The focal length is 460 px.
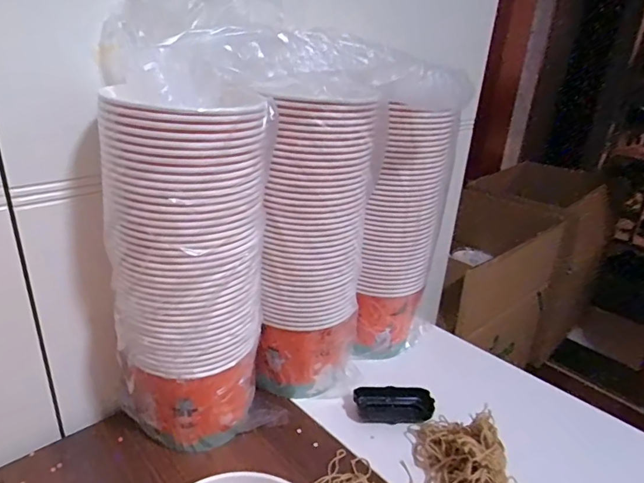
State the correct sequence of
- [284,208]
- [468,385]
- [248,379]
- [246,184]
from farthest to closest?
[468,385]
[248,379]
[284,208]
[246,184]

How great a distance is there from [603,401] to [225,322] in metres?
2.19

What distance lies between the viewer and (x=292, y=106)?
1.583ft

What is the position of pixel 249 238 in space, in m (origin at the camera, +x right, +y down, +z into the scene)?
(-0.077, -0.003, 0.482)

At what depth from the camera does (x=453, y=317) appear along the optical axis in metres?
1.27

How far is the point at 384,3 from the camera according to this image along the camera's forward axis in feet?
3.52

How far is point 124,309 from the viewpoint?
47.9 cm

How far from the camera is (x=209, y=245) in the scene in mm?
445

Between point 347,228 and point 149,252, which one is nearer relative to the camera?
point 149,252

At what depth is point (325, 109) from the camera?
490 millimetres

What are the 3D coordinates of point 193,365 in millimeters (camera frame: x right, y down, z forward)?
(-142, 136, 492)

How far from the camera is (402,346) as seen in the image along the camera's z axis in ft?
2.63

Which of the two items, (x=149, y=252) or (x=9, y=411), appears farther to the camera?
(x=9, y=411)

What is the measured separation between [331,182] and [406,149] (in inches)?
5.39

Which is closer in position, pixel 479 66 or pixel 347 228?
pixel 347 228

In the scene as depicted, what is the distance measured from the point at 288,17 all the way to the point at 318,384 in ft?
2.97

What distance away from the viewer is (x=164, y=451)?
0.57 metres

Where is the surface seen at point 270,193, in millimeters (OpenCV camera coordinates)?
(-60, -55, 519)

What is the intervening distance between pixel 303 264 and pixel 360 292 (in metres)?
0.16

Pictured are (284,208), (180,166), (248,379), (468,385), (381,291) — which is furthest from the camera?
(468,385)

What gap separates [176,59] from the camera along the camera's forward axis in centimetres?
42.4

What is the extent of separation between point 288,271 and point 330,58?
0.851ft

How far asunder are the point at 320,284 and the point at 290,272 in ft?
0.14
